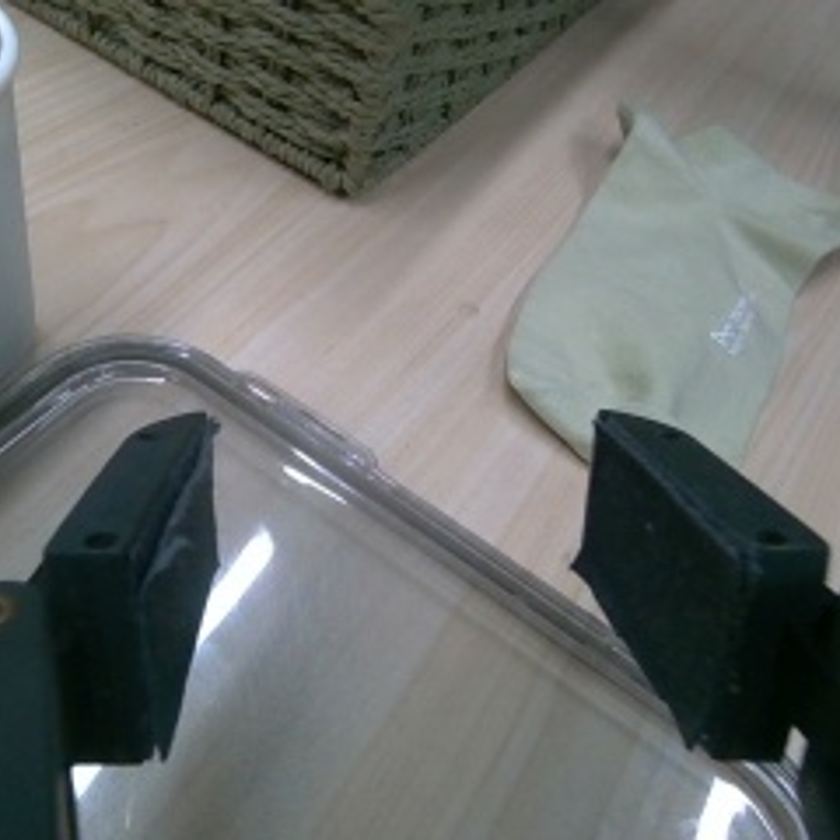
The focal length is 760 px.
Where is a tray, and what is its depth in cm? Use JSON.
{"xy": [418, 705], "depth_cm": 15.3}
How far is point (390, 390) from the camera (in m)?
0.201
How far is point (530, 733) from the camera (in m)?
0.153
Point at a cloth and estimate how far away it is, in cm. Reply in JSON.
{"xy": [652, 327], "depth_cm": 23.1}
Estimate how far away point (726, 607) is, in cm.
7.2
